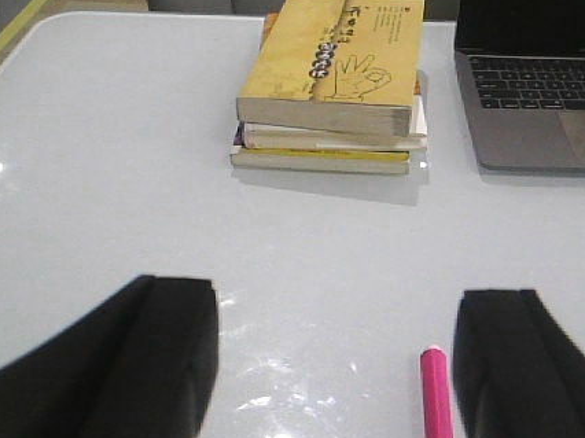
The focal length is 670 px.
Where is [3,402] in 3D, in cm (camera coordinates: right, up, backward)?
(-3.1, -2.0, -7.8)

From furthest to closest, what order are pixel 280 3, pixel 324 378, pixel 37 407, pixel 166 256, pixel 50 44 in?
pixel 280 3 > pixel 50 44 > pixel 166 256 > pixel 324 378 > pixel 37 407

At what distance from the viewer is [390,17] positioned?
0.652 m

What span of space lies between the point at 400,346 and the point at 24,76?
1.619 feet

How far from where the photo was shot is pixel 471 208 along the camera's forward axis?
53.9 cm

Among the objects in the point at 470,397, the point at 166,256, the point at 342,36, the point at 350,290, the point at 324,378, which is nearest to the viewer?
the point at 470,397

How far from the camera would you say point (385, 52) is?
596 millimetres

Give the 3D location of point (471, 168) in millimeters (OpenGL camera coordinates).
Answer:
(157, 44, -577)

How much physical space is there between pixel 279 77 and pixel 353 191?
11.8 cm

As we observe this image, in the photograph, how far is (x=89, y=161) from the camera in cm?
60.0

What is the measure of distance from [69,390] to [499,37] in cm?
71.0

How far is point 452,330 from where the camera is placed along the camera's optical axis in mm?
447

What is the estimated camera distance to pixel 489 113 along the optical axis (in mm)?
627

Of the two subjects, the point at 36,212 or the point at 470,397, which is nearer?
the point at 470,397

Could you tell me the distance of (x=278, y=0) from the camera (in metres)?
1.065

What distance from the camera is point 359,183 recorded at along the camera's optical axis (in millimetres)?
567

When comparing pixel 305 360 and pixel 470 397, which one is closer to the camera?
pixel 470 397

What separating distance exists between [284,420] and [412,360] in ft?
0.293

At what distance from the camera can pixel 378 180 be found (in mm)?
568

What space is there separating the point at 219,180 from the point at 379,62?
0.174 meters

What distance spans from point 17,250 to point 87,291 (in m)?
0.074

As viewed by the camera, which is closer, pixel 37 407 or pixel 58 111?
pixel 37 407

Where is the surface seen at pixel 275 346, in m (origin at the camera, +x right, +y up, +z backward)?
(-0.011, -0.082, -0.444)
